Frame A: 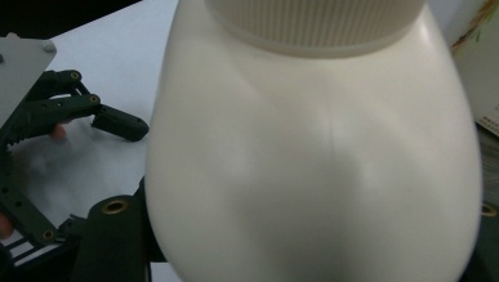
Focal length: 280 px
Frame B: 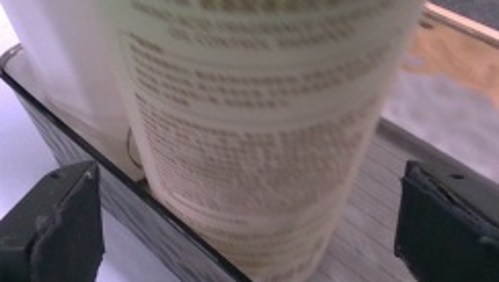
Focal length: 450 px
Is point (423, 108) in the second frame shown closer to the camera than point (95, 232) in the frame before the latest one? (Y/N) N
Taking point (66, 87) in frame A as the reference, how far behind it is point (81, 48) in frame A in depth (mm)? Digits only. 102
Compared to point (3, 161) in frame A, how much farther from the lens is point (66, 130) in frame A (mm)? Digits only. 92
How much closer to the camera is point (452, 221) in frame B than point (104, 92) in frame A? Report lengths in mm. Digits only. 194
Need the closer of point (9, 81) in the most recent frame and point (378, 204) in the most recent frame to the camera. point (9, 81) in the most recent frame
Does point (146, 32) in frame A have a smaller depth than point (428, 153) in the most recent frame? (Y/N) N
